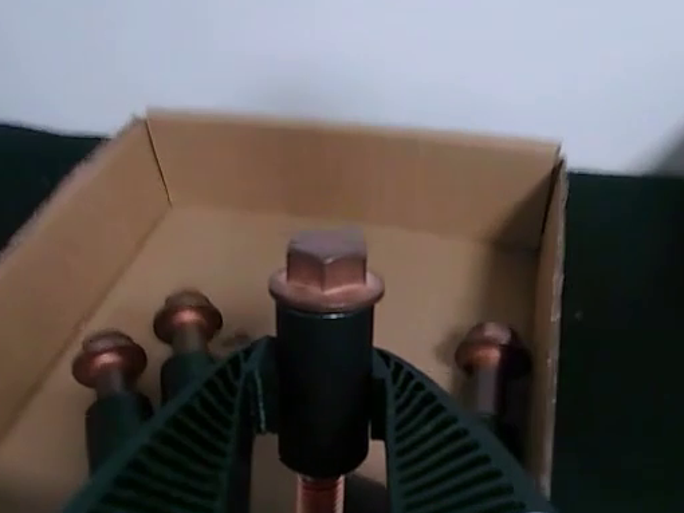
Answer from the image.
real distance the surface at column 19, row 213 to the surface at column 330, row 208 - 13.9 centimeters
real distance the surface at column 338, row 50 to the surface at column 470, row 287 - 11.2 centimeters
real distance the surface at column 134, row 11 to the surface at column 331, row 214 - 12.2 centimeters
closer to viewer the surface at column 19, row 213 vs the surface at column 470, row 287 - the surface at column 470, row 287
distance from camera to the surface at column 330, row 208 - 23.1 centimeters
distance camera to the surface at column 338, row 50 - 24.5 centimeters
